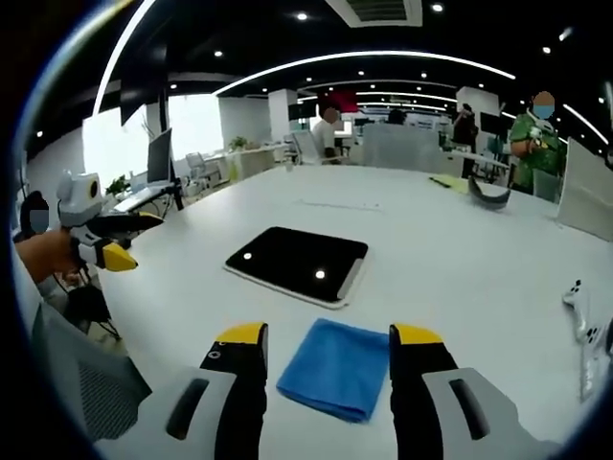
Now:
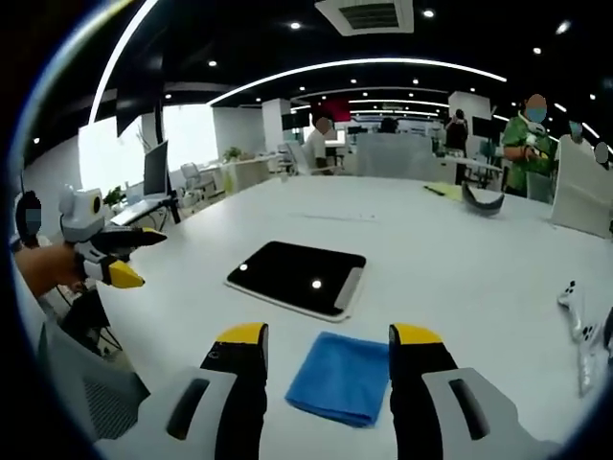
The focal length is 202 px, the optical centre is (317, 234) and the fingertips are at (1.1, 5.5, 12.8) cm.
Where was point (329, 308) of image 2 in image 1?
[328, 295]
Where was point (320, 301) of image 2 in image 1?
[319, 287]
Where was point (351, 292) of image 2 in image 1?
[352, 279]
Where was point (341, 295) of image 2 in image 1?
[343, 286]
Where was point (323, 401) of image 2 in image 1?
[316, 391]
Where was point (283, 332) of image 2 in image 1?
[282, 318]
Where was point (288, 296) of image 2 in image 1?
[288, 282]
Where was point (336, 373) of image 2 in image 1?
[332, 362]
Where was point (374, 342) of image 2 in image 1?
[373, 332]
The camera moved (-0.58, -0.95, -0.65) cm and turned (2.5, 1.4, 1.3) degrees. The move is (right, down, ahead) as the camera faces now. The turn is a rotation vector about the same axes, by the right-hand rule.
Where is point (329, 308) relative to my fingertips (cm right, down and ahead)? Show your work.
Match in image 1: (328, 295)
Lens distortion: small
Corrected for the turn = (328, 295) rotated by (-2.5, -1.4, -1.3) degrees = (325, 304)
Parallax in x = 325 - 329 = -4 px, too small to triangulate
Depth ≈ 27.6 cm
Right of the camera ≈ 1.6 cm
Down from the camera ≈ 10.5 cm
Offset = (right, down, depth) - fingertips = (1.6, 10.5, 27.6) - (1.1, 5.5, 12.8) = (0.5, 5.0, 14.8) cm
Between the fingers? no
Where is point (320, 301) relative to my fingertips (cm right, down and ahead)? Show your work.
Match in image 1: (319, 287)
Lens distortion: small
Corrected for the turn = (319, 287) rotated by (-2.5, -1.4, -1.3) degrees = (315, 297)
Parallax in x = 315 - 320 = -5 px, too small to triangulate
Depth ≈ 29.0 cm
Right of the camera ≈ 0.4 cm
Down from the camera ≈ 10.0 cm
Offset = (right, down, depth) - fingertips = (0.4, 10.0, 29.0) - (1.1, 5.5, 12.8) = (-0.7, 4.5, 16.2) cm
Between the fingers? no
